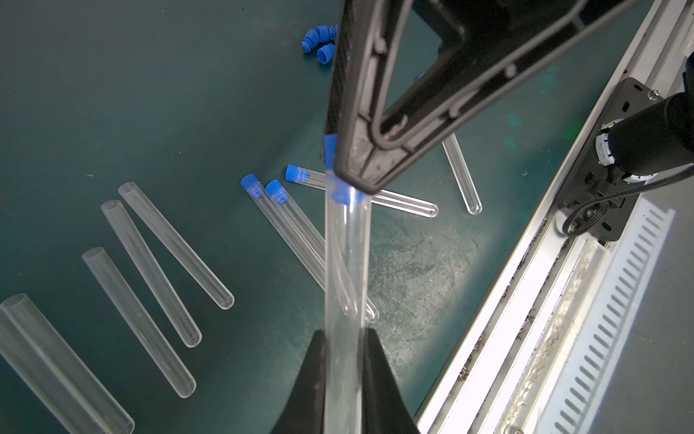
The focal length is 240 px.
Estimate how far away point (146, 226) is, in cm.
22.9
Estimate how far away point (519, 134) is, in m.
0.28
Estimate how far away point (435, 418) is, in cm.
21.6
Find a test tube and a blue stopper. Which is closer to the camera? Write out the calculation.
Test tube: at (170, 237), depth ≈ 22.8 cm
Blue stopper: at (326, 51), depth ≈ 27.3 cm
Comparison: 22.8 < 27.3
Closer: test tube
